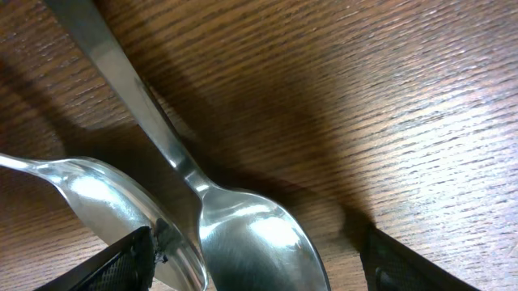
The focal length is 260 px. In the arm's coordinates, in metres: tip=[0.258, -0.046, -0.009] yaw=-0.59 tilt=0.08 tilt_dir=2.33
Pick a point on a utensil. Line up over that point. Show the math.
Utensil: pixel (114, 206)
Spot straight below the gripper: (256, 240)
Offset right in the image ≈ -0.052 m
Offset up in the image ≈ 0.011 m
Image right, in the arm's axes = (cos(yaw), sin(yaw)) = (cos(-0.59), sin(-0.59)) = (0.831, -0.556)
Image up, in the arm's axes = (-sin(yaw), cos(yaw)) = (0.556, 0.831)
Move = offset right × image right + offset up × image up = -0.052 × (0.831, -0.556) + 0.011 × (0.556, 0.831) = (-0.037, 0.038) m
New position = tip + move = (0.258, -0.046) + (-0.037, 0.038) = (0.221, -0.008) m
Distance to move = √((-0.037)² + 0.038²) = 0.053 m
Lined up before the move (within 0.02 m)? 0.053 ≥ 0.02, so no
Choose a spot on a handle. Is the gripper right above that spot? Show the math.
Handle: pixel (76, 12)
Spot straight below the gripper: (256, 240)
Offset right in the image ≈ -0.051 m
Offset up in the image ≈ 0.074 m
Image right, in the arm's axes = (cos(yaw), sin(yaw)) = (cos(-0.59), sin(-0.59)) = (0.831, -0.556)
Image up, in the arm's axes = (-sin(yaw), cos(yaw)) = (0.556, 0.831)
Move = offset right × image right + offset up × image up = -0.051 × (0.831, -0.556) + 0.074 × (0.556, 0.831) = (-0.001, 0.090) m
New position = tip + move = (0.258, -0.046) + (-0.001, 0.090) = (0.257, 0.044) m
Distance to move = √((-0.001)² + 0.090²) = 0.090 m
Lined up (within 0.02 m)? 0.090 ≥ 0.02, so no
